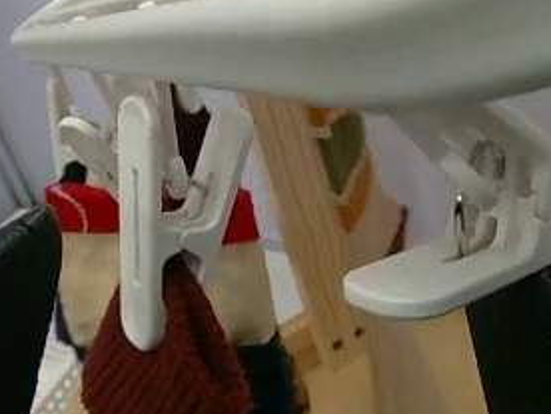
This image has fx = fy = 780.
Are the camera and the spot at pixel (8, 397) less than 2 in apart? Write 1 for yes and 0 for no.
0
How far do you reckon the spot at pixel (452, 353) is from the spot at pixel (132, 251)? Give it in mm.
Around 528 mm.
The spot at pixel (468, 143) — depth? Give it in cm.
About 11.6 cm.
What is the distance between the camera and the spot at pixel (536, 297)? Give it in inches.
4.4 in or so.
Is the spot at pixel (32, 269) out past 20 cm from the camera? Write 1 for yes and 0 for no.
0
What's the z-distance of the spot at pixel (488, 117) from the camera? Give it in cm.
Somewhere near 11.3 cm.
